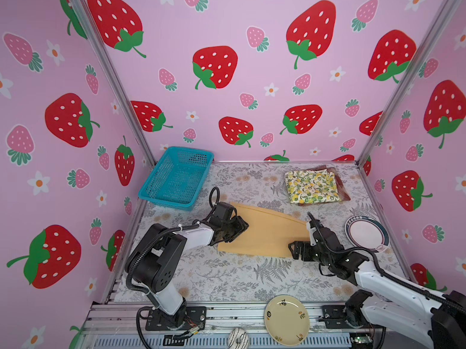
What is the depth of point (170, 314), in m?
0.623
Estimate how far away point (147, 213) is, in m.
1.031
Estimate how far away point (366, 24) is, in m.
0.773
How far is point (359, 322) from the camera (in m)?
0.681
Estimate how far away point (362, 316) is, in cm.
64.6
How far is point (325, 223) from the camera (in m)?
1.000
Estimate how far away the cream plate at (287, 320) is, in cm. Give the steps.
Edge pixels: (264, 320), (310, 320)
Real size ≈ 15.7 cm
Size in pixels = 310 − 264 = 46 px
Focal length ≈ 220 px
Depth = focal length × real size / size in pixels = 220 × 15.7 / 46 = 75.1 cm
